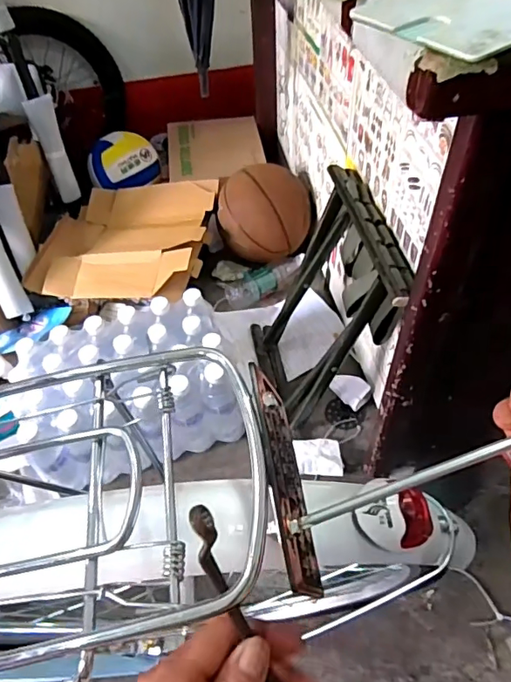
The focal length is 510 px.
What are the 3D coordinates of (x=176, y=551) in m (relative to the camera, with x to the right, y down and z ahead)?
(-0.040, 0.106, 0.257)

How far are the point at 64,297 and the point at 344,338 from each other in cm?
67.0

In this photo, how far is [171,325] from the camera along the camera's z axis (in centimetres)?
95.5

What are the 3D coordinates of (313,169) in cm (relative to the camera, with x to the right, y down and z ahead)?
(13.3, -39.2, 117.3)

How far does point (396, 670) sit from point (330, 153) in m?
0.910

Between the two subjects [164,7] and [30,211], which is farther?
[164,7]

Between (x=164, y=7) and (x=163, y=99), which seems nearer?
(x=164, y=7)

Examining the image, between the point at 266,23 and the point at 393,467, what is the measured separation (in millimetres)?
1122

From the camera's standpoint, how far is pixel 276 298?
49.02 inches

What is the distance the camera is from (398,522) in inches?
13.08

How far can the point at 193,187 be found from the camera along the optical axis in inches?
49.28

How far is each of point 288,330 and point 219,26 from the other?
3.223 ft

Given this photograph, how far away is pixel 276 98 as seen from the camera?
142.5 centimetres

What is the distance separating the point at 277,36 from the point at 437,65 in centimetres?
115.0

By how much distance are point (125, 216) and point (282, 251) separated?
0.418 metres

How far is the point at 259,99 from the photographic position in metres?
1.467

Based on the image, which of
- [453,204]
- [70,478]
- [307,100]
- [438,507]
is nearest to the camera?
[438,507]

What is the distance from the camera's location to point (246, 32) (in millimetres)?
1500

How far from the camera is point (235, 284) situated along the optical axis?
1233 millimetres

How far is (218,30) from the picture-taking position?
59.87 inches

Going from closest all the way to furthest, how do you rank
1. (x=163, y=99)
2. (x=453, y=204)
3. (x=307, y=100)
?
(x=453, y=204) → (x=307, y=100) → (x=163, y=99)

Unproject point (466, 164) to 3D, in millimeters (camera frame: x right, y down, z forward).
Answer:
(184, -154, 446)

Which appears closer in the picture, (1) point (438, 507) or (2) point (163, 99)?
(1) point (438, 507)
